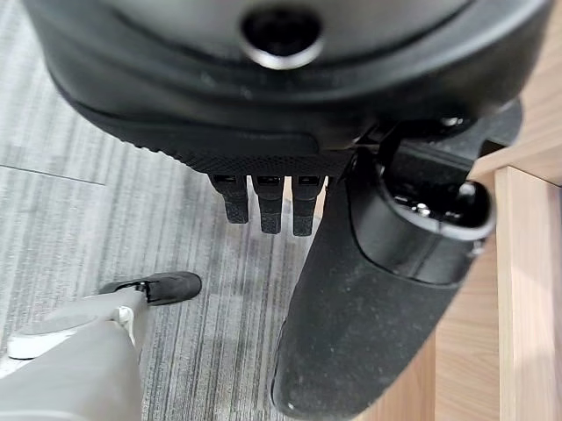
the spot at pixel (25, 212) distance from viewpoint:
19 inches
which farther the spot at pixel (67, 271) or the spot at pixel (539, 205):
the spot at pixel (67, 271)
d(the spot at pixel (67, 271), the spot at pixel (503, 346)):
28 inches
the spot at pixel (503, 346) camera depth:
12 inches
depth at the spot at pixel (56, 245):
20 inches
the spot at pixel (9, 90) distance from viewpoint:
19 inches
